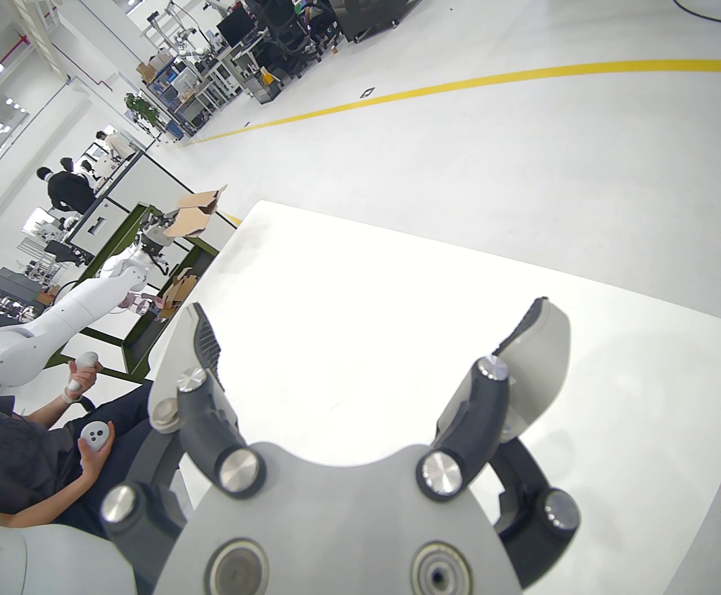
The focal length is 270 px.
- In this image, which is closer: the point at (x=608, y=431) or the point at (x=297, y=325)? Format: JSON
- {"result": "point at (x=608, y=431)"}
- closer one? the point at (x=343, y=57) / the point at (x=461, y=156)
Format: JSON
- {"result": "point at (x=461, y=156)"}
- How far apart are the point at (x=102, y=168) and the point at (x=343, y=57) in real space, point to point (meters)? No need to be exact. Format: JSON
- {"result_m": 4.1}
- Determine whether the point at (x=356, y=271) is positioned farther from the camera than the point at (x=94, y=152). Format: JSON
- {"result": false}
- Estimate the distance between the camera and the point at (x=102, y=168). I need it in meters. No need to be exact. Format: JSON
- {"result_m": 4.0}
